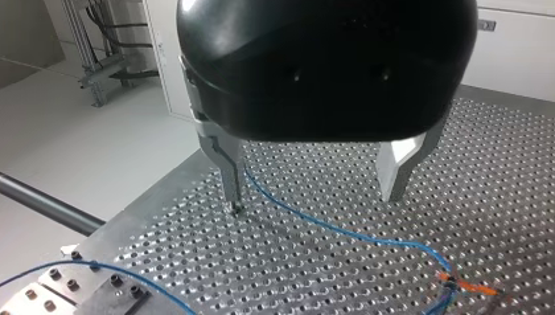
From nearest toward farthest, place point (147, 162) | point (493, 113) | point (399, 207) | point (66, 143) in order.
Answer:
point (399, 207)
point (493, 113)
point (147, 162)
point (66, 143)

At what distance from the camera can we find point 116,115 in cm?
211.2

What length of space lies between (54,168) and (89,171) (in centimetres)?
16.0

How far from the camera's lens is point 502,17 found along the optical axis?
3.631ft

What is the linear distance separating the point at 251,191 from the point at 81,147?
1595 millimetres

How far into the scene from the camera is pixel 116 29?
7.092 ft

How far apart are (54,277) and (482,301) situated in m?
0.470

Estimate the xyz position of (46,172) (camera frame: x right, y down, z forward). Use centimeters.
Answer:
(-99.9, 6.6, 175.7)

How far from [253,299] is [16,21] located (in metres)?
2.624

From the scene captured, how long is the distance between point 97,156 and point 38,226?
42.2 centimetres

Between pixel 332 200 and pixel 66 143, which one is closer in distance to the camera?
pixel 332 200

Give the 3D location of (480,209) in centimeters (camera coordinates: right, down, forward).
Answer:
(26.8, 6.9, 53.0)

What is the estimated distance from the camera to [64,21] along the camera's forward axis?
2.494 m

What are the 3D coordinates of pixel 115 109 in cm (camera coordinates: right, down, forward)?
(-86.6, -25.8, 217.1)

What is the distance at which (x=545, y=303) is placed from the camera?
1.358 ft

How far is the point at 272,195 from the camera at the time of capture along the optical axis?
56.2 centimetres

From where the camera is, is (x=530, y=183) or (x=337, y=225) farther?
(x=530, y=183)

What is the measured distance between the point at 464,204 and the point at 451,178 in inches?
2.19

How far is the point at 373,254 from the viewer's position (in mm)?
473

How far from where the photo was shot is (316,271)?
1.493ft

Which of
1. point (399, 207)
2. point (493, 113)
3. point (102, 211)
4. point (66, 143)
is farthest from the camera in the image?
point (66, 143)

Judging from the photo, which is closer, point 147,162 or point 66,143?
point 147,162

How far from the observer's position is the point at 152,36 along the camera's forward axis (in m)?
1.835
